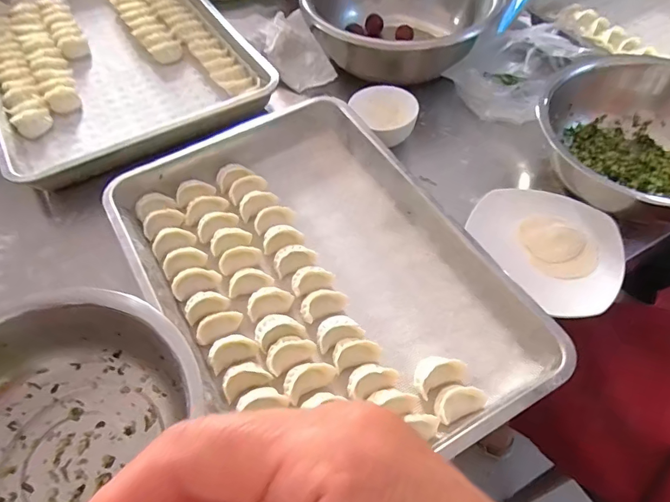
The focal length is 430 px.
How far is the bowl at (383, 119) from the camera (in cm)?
61.9
